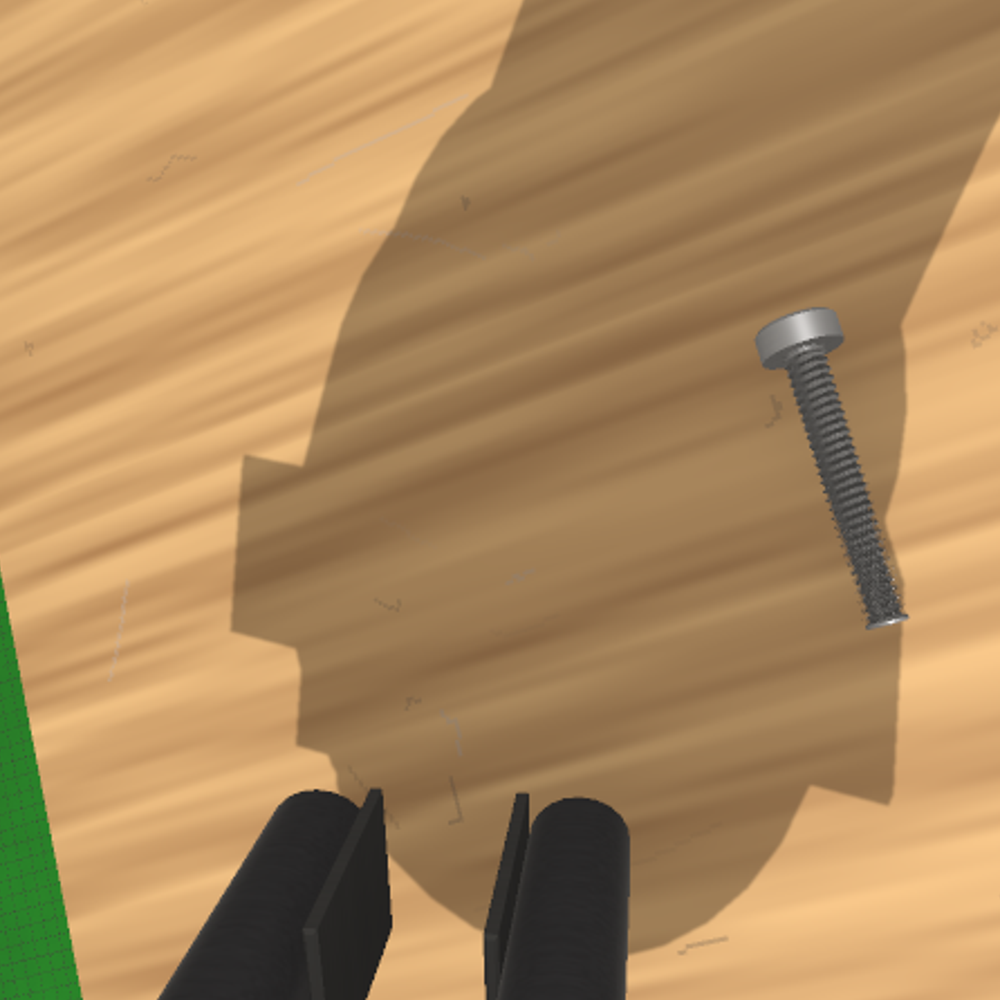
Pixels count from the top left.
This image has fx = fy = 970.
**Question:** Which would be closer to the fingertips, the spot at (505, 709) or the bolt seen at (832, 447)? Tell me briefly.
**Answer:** the spot at (505, 709)

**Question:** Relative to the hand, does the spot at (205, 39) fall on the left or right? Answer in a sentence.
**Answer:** For the spot at (205, 39), it's left.

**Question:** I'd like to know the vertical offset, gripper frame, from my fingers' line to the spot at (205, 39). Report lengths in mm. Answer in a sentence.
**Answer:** Offset is 112 millimeters up.

